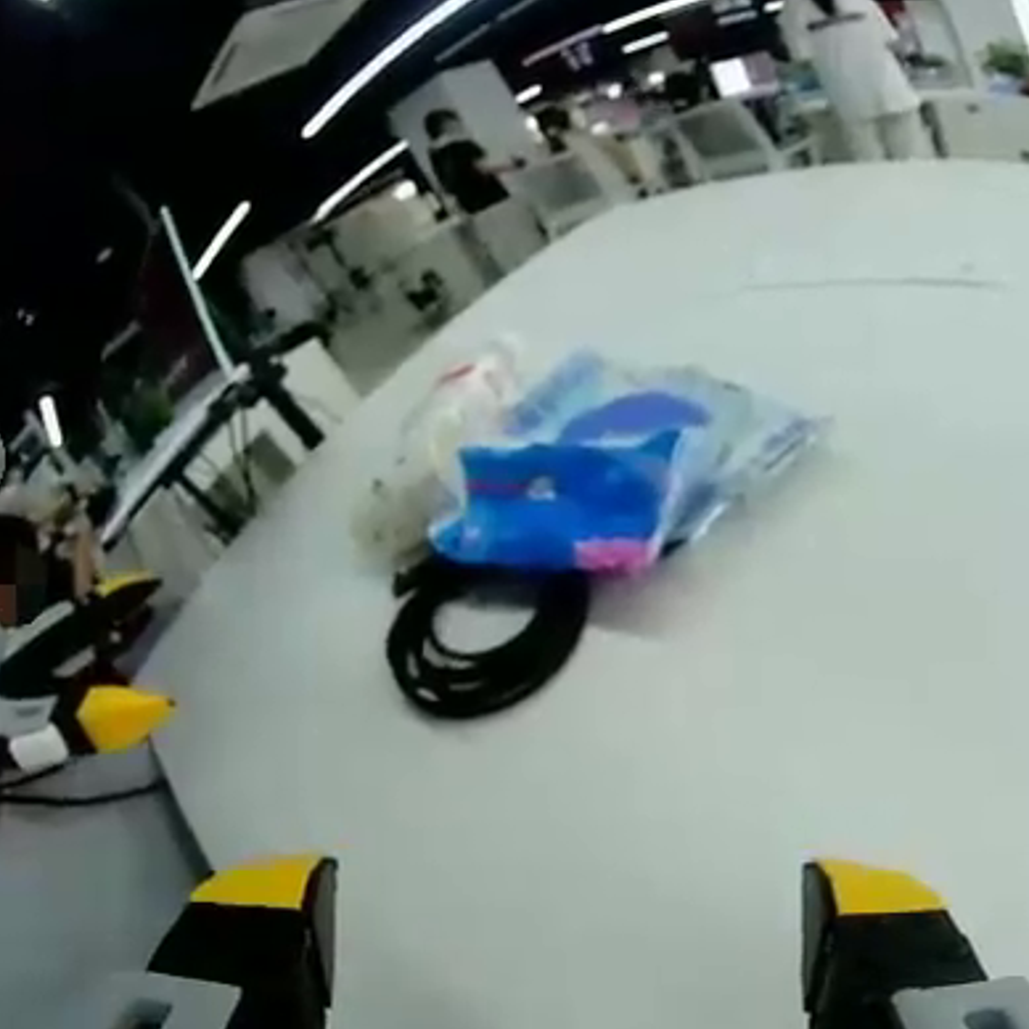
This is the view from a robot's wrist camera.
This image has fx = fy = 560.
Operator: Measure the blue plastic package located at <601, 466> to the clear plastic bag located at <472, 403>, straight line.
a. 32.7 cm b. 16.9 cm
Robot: b
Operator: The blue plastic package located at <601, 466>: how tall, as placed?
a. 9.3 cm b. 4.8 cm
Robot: b
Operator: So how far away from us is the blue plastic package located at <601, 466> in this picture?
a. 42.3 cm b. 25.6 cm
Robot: b
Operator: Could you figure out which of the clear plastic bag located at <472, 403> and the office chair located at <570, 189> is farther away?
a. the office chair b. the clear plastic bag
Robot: a
